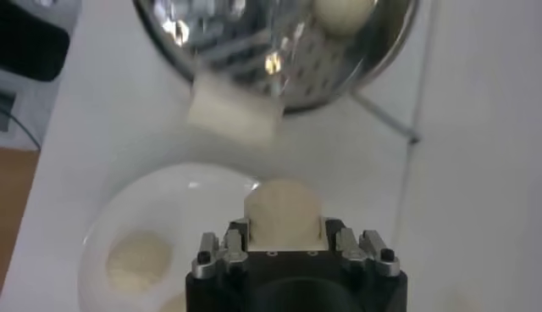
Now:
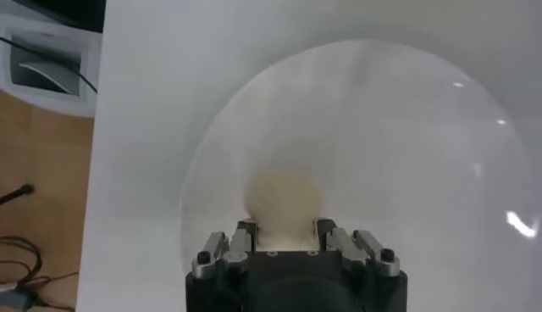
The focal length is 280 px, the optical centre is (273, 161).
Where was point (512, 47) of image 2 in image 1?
[297, 169]
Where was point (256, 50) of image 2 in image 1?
[143, 160]
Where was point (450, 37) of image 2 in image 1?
[262, 161]
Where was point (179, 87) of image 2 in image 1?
[91, 178]
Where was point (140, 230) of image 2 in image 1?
[50, 267]
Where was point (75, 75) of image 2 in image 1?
[5, 115]
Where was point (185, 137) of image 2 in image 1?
[91, 209]
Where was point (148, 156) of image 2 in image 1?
[64, 220]
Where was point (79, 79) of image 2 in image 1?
[9, 119]
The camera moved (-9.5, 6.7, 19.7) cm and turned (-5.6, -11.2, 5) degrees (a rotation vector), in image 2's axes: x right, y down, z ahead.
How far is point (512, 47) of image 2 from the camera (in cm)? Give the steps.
Match in image 1: (297, 169)
Lens distortion: small
Without the rotation = (297, 169) rotated by (5.6, 11.2, -5) degrees = (353, 137)
Shift in x = 353 - 512 = -159 px
Pixels from centre = 353 - 273 = 80 px
Depth = (focal length · move right - pixels from centre · move ahead) / shift = (280 · (-9.5) - 80 · 19.7) / (-159) = (-2660 - 1576) / (-159) = -4236 / (-159) = 26.6 cm
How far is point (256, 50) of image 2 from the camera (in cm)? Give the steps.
Match in image 1: (143, 160)
Lens distortion: small
Without the rotation = (143, 160) rotated by (5.6, 11.2, -5) degrees = (204, 142)
Shift in y = 142 - 50 = 92 px
Pixels from centre = 142 - 161 = -19 px
Depth = (focal length · move down - pixels from centre · move ahead) / shift = (280 · 6.7 - (-19) · 19.7) / 92 = (1876 - (-374.3)) / 92 = 2250.3 / 92 = 24.5 cm
